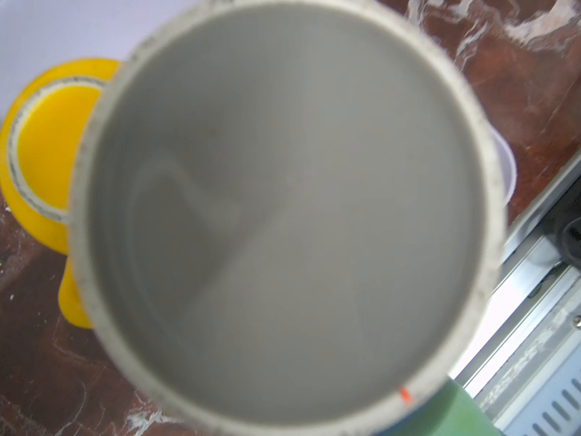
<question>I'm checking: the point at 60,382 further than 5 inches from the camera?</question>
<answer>Yes.</answer>
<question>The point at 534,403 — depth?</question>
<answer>7.4 inches.</answer>
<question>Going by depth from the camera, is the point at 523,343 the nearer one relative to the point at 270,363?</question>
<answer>No.</answer>
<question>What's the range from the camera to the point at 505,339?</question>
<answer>7.6 inches.</answer>
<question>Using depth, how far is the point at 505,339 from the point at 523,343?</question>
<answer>0.5 inches.</answer>
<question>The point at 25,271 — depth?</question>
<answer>7.4 inches.</answer>
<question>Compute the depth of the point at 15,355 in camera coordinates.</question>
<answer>7.3 inches.</answer>
